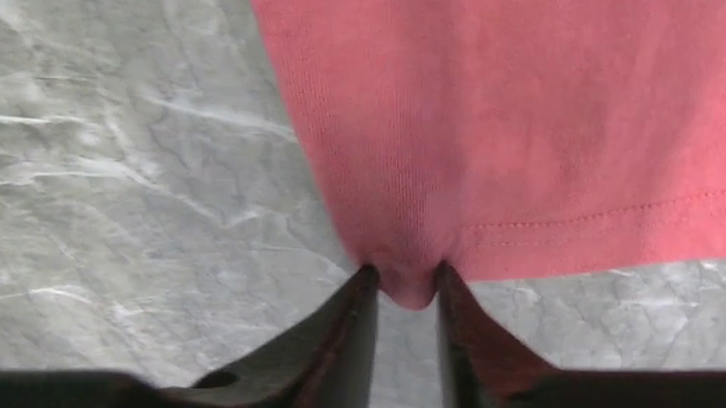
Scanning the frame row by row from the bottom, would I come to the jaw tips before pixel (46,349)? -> No.
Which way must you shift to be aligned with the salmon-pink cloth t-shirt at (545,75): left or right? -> Right.
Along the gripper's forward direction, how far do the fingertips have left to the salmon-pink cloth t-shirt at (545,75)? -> 15 mm.
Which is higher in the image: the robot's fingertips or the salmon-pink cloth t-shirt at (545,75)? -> The salmon-pink cloth t-shirt at (545,75).
